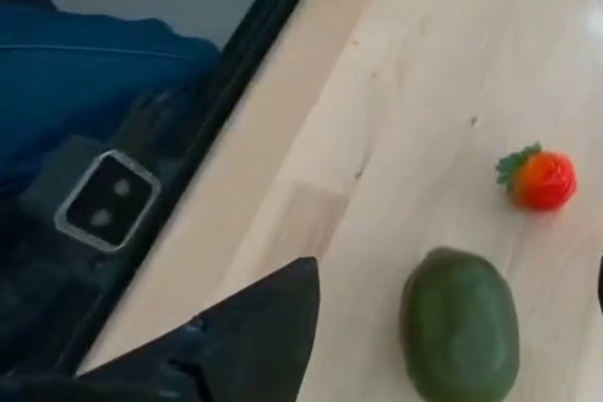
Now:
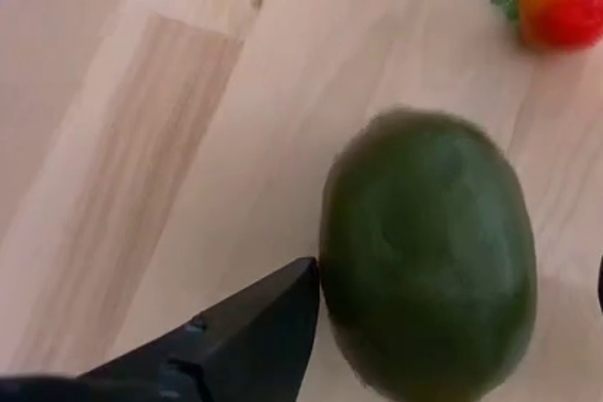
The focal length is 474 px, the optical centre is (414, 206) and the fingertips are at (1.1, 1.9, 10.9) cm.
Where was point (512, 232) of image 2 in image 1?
[505, 322]
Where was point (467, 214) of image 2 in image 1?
[481, 310]
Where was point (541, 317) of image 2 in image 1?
[524, 371]
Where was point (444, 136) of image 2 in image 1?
[469, 265]
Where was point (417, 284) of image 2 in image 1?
[454, 346]
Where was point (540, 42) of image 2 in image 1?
[526, 206]
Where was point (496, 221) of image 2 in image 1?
[497, 315]
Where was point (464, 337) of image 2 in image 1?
[477, 378]
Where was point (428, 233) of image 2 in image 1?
[460, 318]
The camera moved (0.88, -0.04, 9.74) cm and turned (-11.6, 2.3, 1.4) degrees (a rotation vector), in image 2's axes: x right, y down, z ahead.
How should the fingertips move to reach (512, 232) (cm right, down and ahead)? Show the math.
Same point in image 1: (505, 322)
Lens distortion: small
With the camera's turn undone = (505, 322) rotated by (11.6, -2.3, -1.4) degrees = (485, 221)
Shift in x = 485 − 512 = -27 px
Pixels from centre = 485 − 414 = 71 px
Depth = (focal length × move right − pixels from centre × move ahead) / shift = (474 × 0.88 − 71 × 9.74) / (-27) = (417.12 − 691.54) / (-27) = -274.42 / (-27) = 10.2 cm
Right of the camera = (x − centre x) × depth / focal length = (512 − 414) × 10.2 / 474 = 2.1 cm
Down from the camera = (y − centre y) × depth / focal length = (232 − 206) × 10.2 / 474 = 0.6 cm
Offset = (right, down, depth) − fingertips = (2.1, 0.6, 10.2) − (1.1, 1.9, 10.9) = (1.0, -1.3, -0.7) cm
Between the fingers? maybe
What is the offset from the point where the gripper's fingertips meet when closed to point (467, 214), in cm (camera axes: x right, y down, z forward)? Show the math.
Same point in image 1: (481, 310)
Lens distortion: small
With the camera's turn undone = (481, 310) rotated by (11.6, -2.3, -1.4) degrees = (462, 211)
Shift in x = 462 − 467 = -5 px, too small to triangulate
Estimated depth ≈ 9.9 cm
Right of the camera = (x − centre x) × depth / focal length = (467 − 414) × 9.9 / 474 = 1.1 cm
Down from the camera = (y − centre y) × depth / focal length = (214 − 206) × 9.9 / 474 = 0.2 cm
Offset = (right, down, depth) − fingertips = (1.1, 0.2, 9.9) − (1.1, 1.9, 10.9) = (0.0, -1.7, -1.0) cm
Between the fingers? no
